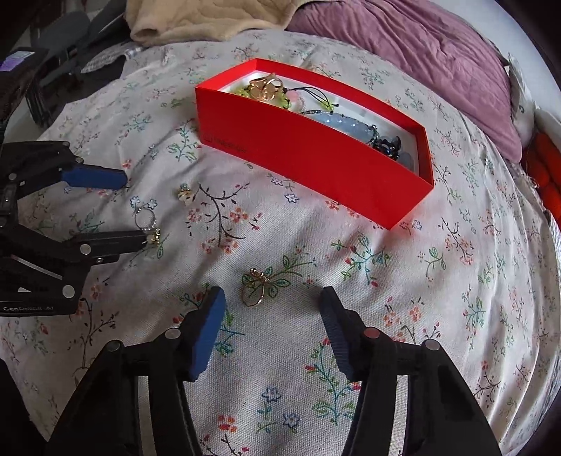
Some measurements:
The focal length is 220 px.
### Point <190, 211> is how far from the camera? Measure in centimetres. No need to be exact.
Looking through the camera, point <190, 211> is about 14 cm away.

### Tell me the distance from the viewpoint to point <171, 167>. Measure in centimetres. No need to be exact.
From the look of it, point <171, 167> is 15 cm from the camera.

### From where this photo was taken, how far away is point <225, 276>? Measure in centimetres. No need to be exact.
Along the camera's viewing axis, point <225, 276> is 12 cm out.

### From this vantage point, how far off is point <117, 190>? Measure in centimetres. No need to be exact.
In camera coordinates, point <117, 190> has a depth of 13 cm.

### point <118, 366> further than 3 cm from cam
yes

